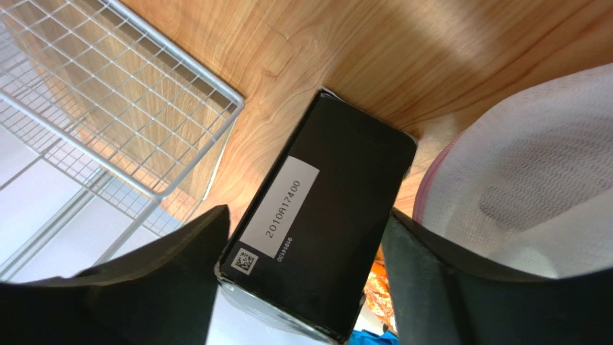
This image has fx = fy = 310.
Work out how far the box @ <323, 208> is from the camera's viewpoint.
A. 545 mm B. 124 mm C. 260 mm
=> B.
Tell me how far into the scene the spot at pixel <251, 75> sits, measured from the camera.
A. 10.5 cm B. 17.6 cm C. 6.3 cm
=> B.
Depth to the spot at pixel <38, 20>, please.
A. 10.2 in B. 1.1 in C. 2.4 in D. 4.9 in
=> A.
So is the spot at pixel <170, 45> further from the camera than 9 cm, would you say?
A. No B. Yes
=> B.
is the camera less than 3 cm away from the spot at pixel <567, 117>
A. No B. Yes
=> A.
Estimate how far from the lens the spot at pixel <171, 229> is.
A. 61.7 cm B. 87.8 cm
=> B.
